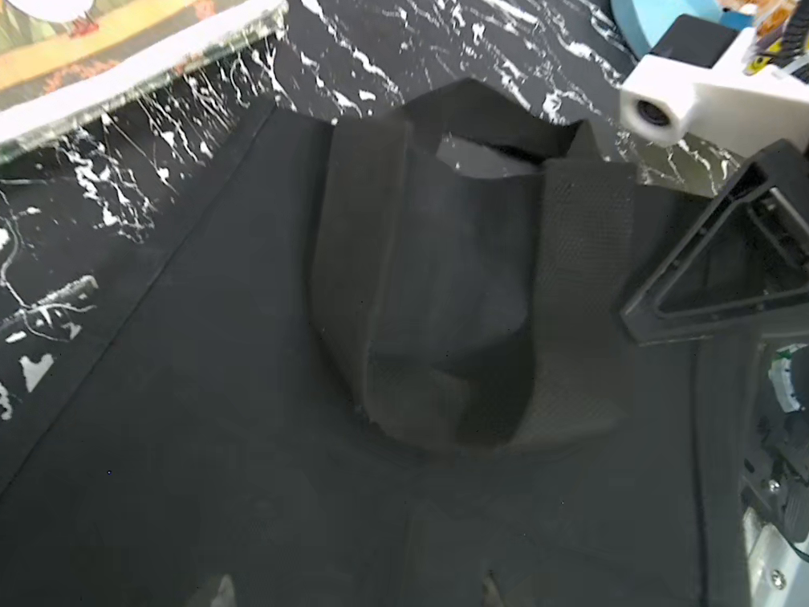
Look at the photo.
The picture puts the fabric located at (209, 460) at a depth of 23 cm.
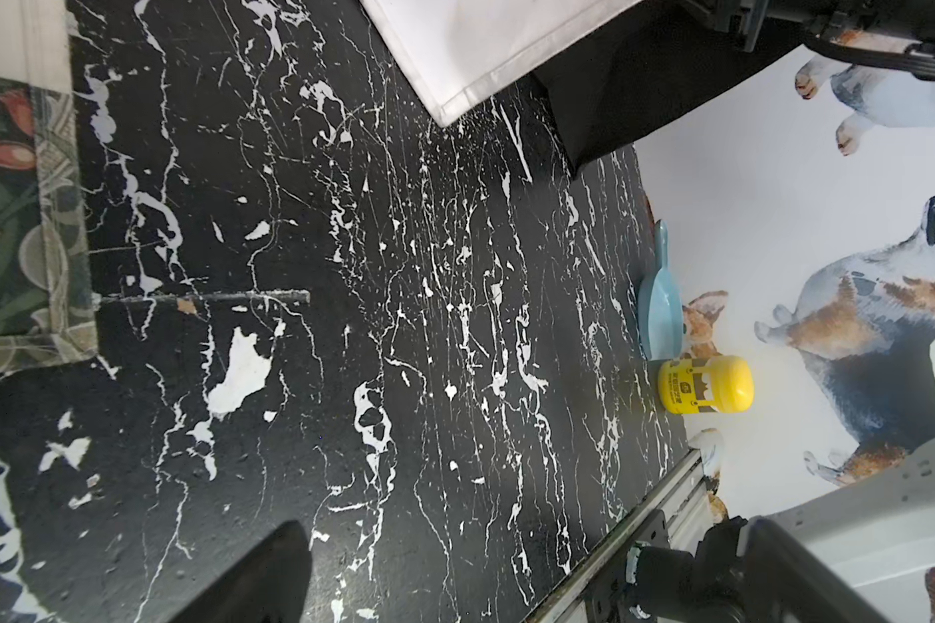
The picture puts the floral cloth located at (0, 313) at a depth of 16 cm.
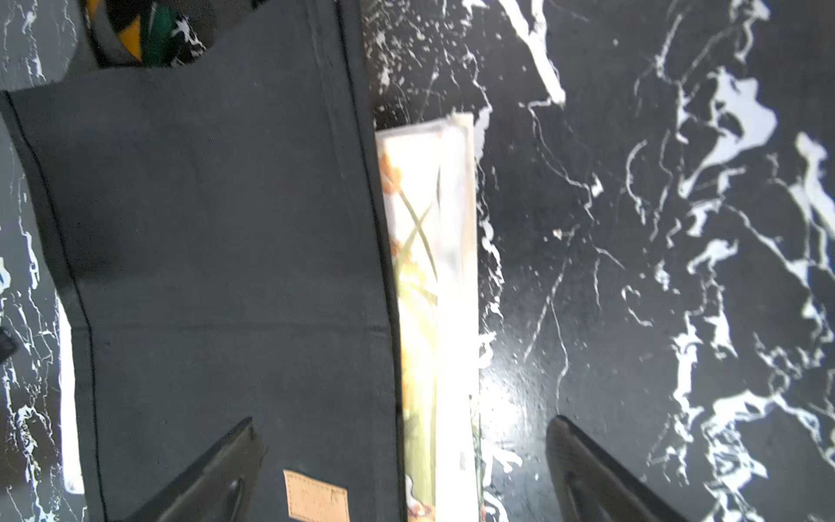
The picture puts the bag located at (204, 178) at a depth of 18 cm.
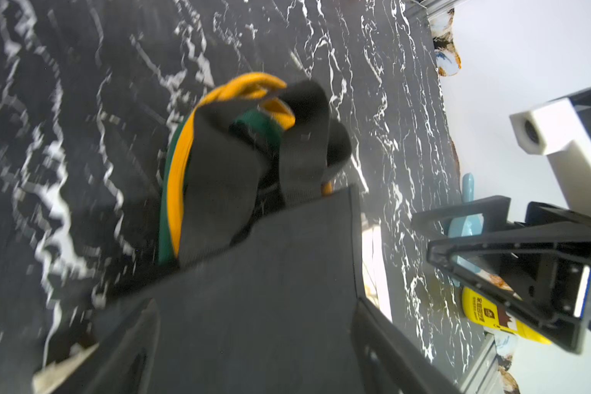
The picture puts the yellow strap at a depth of 22 cm.
